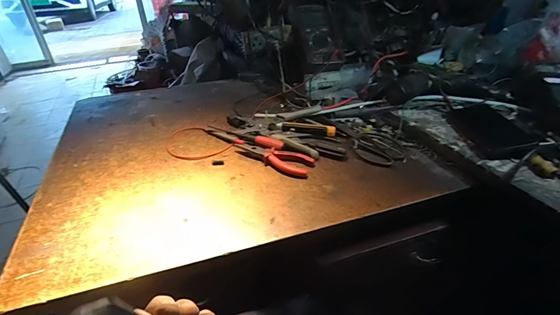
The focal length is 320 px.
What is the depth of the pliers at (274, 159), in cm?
56.6
